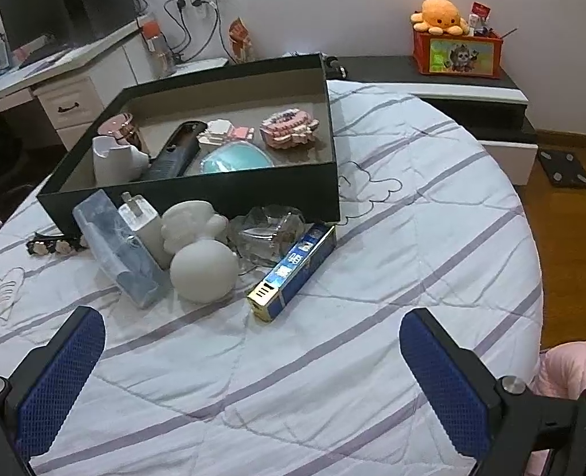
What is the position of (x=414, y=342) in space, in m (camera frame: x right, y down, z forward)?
(0.038, 0.032, 0.102)

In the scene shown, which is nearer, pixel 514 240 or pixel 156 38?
pixel 514 240

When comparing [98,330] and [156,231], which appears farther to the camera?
[156,231]

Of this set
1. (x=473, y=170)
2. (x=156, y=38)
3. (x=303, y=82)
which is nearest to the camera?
(x=473, y=170)

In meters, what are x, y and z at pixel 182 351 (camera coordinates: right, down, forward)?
(-0.070, 0.075, 0.215)

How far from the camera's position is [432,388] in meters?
0.089

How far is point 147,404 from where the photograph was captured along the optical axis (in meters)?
0.189

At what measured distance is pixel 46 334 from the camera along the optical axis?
0.227 m

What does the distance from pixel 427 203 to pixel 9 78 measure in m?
1.841

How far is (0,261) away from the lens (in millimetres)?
290

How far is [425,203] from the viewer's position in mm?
274

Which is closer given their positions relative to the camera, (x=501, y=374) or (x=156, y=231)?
(x=501, y=374)

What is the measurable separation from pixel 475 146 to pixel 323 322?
245 mm

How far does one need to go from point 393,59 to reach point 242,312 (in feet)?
4.402

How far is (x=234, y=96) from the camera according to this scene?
434 mm

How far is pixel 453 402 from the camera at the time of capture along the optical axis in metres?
0.078

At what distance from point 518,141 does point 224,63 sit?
3.999 ft

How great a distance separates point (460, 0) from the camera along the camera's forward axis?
105.4cm

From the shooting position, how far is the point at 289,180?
249mm

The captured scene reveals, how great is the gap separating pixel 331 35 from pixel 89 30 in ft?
3.179

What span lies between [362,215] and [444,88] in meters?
1.014

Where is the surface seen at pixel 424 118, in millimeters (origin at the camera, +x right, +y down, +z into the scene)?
(148, -128, 356)

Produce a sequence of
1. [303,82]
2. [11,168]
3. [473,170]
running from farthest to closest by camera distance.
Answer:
[11,168] > [303,82] > [473,170]
